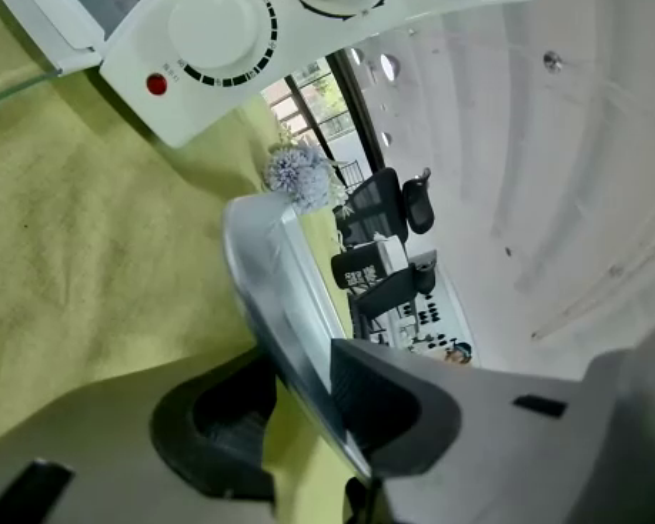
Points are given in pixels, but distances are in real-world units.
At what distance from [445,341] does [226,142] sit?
6712mm

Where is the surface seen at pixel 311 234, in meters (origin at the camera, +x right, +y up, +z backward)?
(-0.031, 0.054, -0.428)

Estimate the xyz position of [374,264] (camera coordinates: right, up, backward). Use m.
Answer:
(0.102, -0.007, -0.468)

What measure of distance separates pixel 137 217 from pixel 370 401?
15.5 cm

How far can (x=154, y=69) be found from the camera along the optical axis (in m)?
0.065

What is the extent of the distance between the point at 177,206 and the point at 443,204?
6492 mm

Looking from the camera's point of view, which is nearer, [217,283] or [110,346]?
[110,346]

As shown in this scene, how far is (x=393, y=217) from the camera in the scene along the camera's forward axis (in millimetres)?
1064

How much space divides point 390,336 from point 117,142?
6.831 feet

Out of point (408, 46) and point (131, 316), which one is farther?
point (408, 46)

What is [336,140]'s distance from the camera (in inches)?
196.72

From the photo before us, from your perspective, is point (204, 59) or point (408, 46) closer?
point (204, 59)

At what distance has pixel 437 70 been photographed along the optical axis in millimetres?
3095

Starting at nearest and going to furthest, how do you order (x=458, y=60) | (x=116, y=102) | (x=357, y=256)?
(x=116, y=102)
(x=357, y=256)
(x=458, y=60)

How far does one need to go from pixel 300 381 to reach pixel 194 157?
0.195 m

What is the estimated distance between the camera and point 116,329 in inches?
3.04

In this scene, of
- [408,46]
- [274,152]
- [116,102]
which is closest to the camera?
[116,102]

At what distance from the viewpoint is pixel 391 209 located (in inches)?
39.95

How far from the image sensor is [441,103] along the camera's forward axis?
367.1 centimetres

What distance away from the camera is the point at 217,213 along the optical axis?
0.177 m

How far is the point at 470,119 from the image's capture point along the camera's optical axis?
3325 millimetres

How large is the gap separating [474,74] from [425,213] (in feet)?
12.342

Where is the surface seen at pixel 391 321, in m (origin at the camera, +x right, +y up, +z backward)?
(0.607, -0.568, -2.020)
